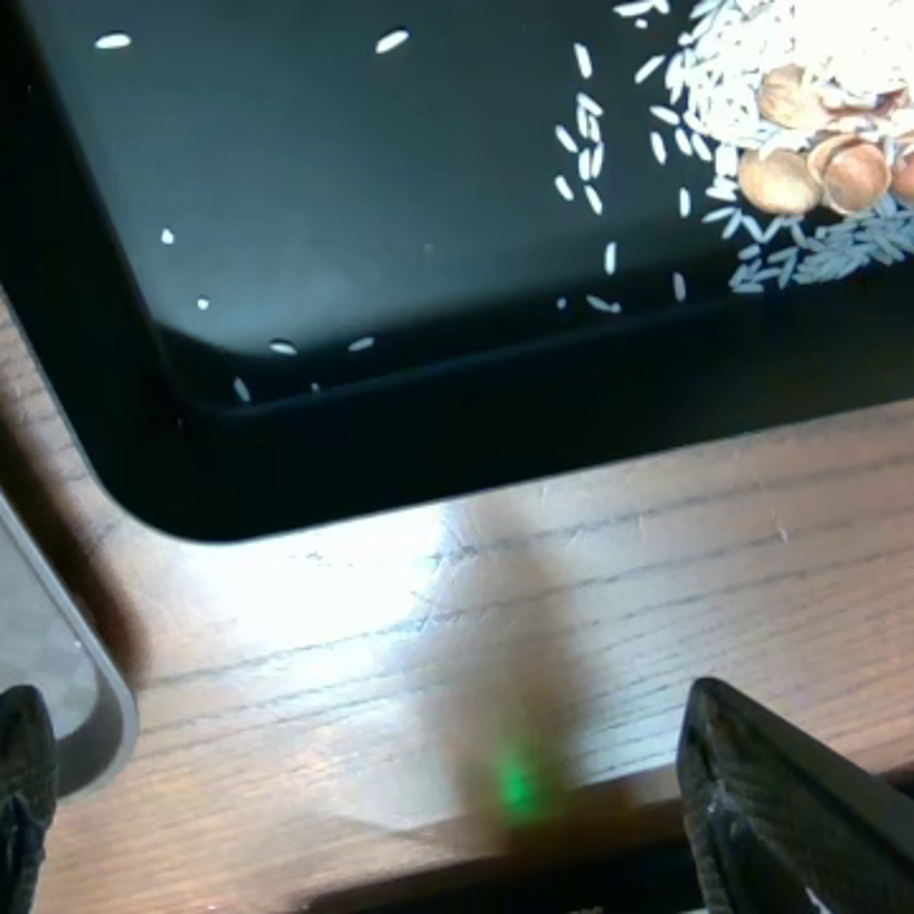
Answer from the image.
end effector approach distance the black tray near (501, 392) ... 107 millimeters.
end effector lateral offset to the black tray near (501, 392) ... 34 millimeters right.
wrist-cam vertical offset from the tool axis to the black tray near (501, 392) ... 5 millimeters up.
